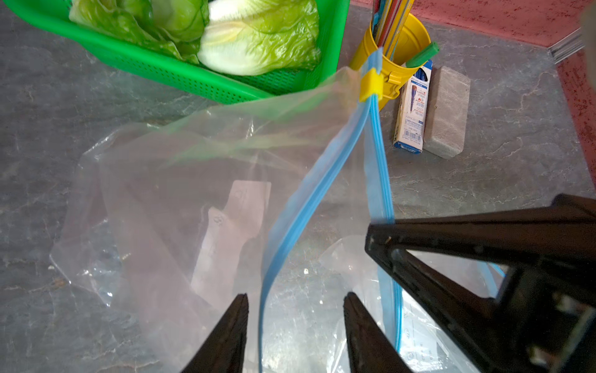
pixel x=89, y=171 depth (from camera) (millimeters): 275
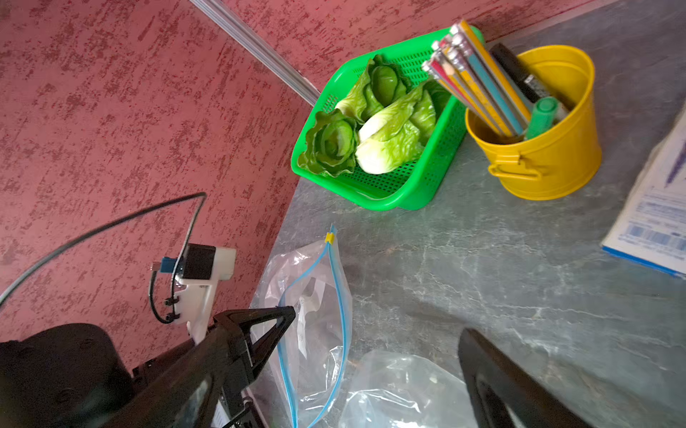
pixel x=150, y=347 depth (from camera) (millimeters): 572
